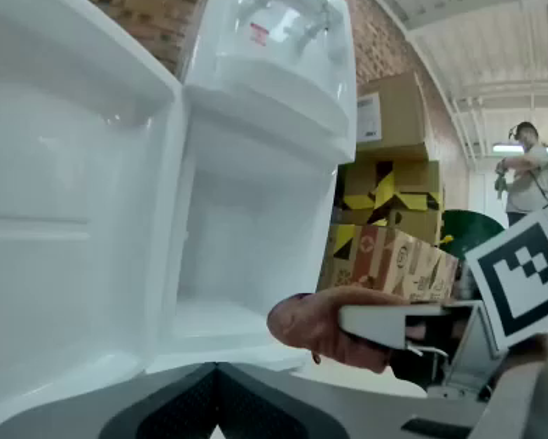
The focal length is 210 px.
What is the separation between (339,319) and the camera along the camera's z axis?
0.652ft

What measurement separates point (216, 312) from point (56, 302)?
302 millimetres

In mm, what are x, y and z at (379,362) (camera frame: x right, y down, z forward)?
(102, 123, 163)

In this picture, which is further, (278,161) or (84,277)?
(278,161)

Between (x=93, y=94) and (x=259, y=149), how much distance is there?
0.755 ft

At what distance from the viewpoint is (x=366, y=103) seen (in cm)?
63.5

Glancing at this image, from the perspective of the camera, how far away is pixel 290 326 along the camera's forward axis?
0.736 ft

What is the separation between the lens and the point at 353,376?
1.216ft

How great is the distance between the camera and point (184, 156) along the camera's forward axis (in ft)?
0.783

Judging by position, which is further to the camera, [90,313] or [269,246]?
[269,246]

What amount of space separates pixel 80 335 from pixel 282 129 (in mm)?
370

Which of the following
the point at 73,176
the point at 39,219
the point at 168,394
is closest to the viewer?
the point at 168,394

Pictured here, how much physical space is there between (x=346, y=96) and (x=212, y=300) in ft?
1.658

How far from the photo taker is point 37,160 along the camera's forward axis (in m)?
0.109

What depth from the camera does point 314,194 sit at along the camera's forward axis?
40.7 cm

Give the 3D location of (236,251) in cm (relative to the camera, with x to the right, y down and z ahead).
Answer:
(-8.6, 7.4, 48.0)

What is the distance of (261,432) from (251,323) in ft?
1.121

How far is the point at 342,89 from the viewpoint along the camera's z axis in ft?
1.307

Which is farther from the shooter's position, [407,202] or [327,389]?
[407,202]

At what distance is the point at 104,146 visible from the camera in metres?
0.162

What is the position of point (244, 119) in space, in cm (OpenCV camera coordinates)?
(-3.6, -13.7, 28.3)

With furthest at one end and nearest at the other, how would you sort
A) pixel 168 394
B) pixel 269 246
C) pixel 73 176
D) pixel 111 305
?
1. pixel 269 246
2. pixel 111 305
3. pixel 73 176
4. pixel 168 394

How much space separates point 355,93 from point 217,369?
0.487 meters
